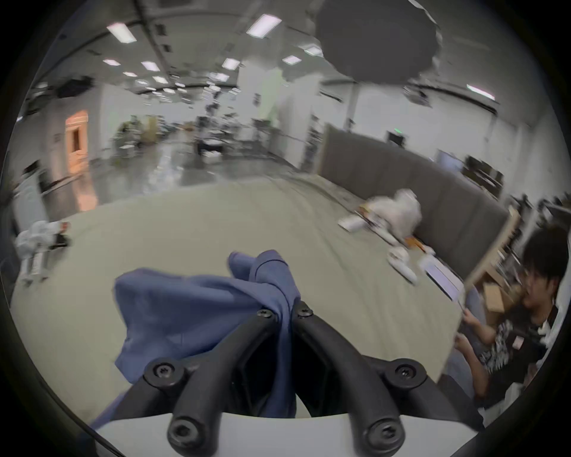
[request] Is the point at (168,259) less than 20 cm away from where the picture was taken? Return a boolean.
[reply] false
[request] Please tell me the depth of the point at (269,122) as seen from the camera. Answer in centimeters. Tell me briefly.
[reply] From where the picture was taken, the point at (269,122) is about 314.9 cm away.
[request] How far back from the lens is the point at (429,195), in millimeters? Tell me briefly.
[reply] The estimated depth of the point at (429,195) from the camera is 531 mm.
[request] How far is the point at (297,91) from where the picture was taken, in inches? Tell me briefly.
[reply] The point at (297,91) is at a depth of 96.2 in.
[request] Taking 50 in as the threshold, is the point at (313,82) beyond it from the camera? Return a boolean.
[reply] true
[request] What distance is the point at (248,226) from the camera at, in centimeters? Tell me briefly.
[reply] Looking through the camera, the point at (248,226) is about 53.7 cm away.
